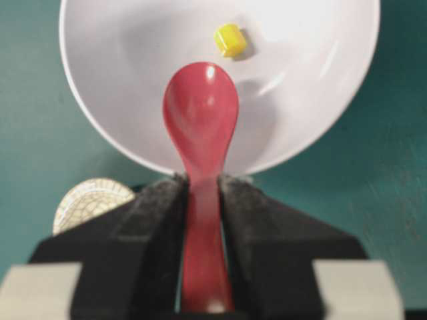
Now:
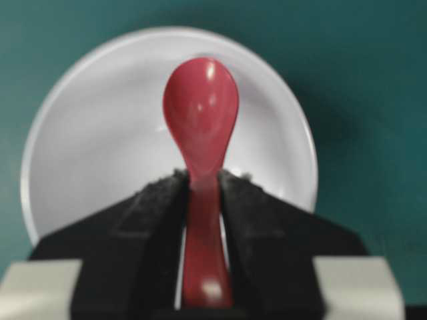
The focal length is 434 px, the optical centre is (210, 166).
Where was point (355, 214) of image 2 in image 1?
[409, 78]
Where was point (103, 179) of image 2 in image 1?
[142, 27]
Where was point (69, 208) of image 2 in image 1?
[109, 51]
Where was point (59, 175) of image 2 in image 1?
[98, 15]
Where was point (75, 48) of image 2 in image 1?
out of view
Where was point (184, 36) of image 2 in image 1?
out of view
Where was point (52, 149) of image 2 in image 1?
out of view
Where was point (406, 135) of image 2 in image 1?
out of view
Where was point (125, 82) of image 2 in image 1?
out of view
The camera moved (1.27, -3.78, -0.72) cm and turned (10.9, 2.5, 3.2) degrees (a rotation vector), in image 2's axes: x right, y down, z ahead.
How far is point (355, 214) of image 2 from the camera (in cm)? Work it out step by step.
Same point in image 1: (409, 78)
Lens distortion: small
With the camera's turn undone = (409, 78) rotated by (-10.9, -2.5, -3.2) degrees = (380, 153)
Disparity in y = 153 - 214 = -61 px
Pixels from centre = 153 - 166 = -13 px
Depth = (focal length × move down - pixels from centre × move ahead) / disparity = (434 × (-3.78) - (-13) × (-0.72)) / (-61) = (-1640.52 - 9.36) / (-61) = -1649.88 / (-61) = 27.0 cm
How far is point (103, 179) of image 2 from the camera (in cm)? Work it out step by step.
Same point in image 1: (142, 27)
Lens distortion: small
With the camera's turn undone = (142, 27) rotated by (-10.9, -2.5, -3.2) degrees = (120, 117)
Disparity in y = 117 - 179 = -62 px
Pixels from centre = 117 - 166 = -49 px
Depth = (focal length × move down - pixels from centre × move ahead) / disparity = (434 × (-3.78) - (-49) × (-0.72)) / (-62) = (-1640.52 - 35.28) / (-62) = -1675.8 / (-62) = 27.0 cm
